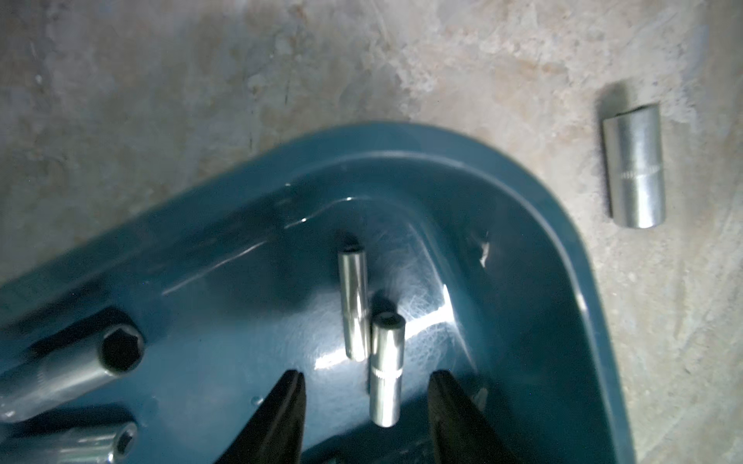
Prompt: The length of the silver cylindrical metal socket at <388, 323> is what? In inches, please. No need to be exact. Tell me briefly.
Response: At full length, the silver cylindrical metal socket at <388, 323> measures close to 2 inches.

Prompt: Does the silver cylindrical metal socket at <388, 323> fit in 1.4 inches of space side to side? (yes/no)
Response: Yes

